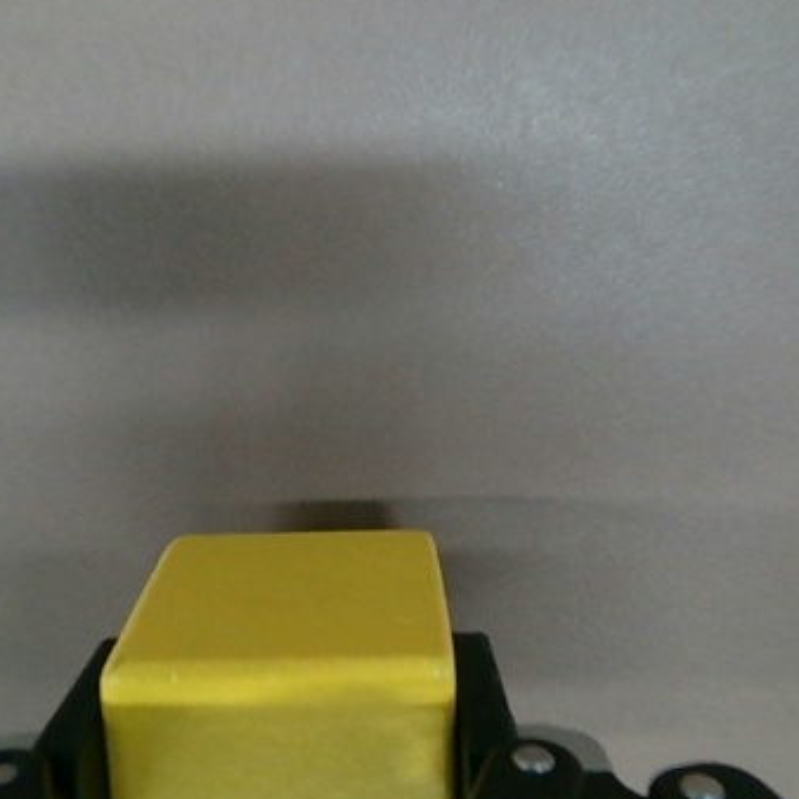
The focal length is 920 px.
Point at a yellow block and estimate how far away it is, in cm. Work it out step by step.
Location: (277, 710)
Edge pixels: (102, 719), (455, 719)
Span in the image = 455 - 102 = 353 px
Actual span ~ 4.9 cm
Depth = focal length * actual span / span in the image = 920 * 4.9 / 353 = 12.8 cm
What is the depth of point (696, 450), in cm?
18.3
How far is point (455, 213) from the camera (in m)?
0.18
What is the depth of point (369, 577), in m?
0.15
